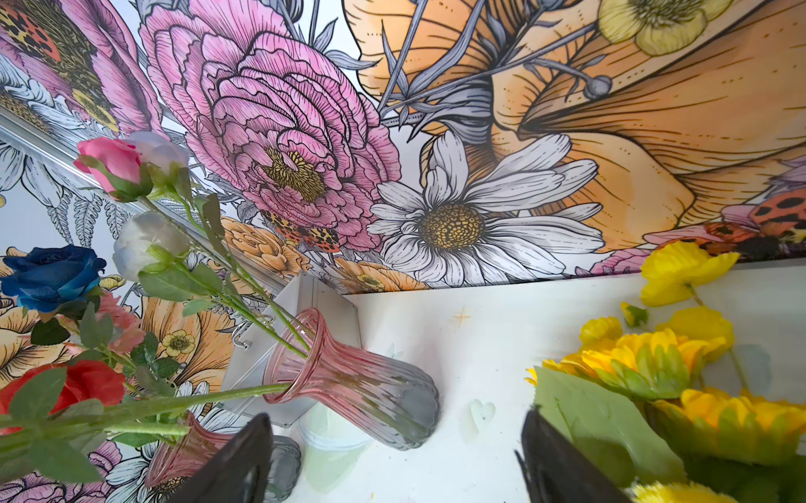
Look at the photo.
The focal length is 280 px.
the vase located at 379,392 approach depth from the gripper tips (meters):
0.17
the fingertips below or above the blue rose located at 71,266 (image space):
below
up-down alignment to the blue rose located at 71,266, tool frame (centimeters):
5 down
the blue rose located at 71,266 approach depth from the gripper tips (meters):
0.20
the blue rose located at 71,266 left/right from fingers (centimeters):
34 to the left
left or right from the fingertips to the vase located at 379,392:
left
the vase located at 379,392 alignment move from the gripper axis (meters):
0.02 to the left, 0.19 down
